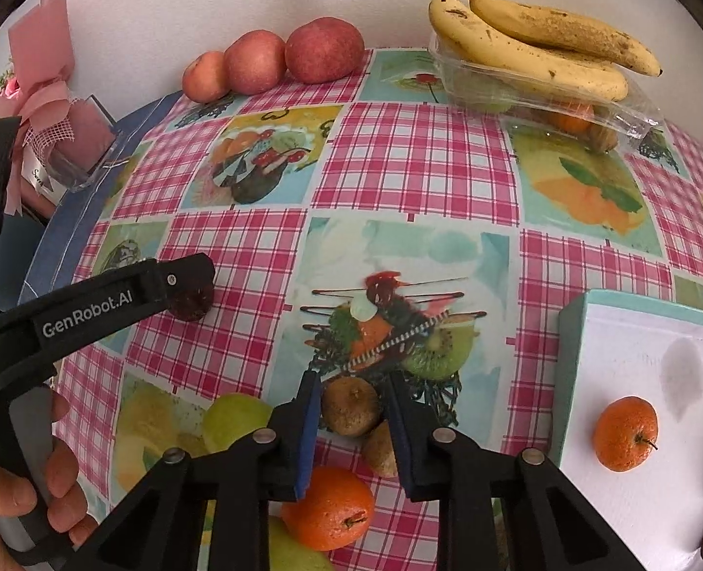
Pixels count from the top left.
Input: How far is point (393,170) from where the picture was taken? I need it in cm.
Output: 17.8 cm
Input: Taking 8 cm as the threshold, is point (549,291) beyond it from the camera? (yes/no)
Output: yes
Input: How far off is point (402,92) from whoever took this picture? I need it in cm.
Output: 22.2 cm
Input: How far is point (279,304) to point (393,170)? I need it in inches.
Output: 4.2 in
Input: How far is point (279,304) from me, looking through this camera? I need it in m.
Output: 0.162 m
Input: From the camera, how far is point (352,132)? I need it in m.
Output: 0.201 m
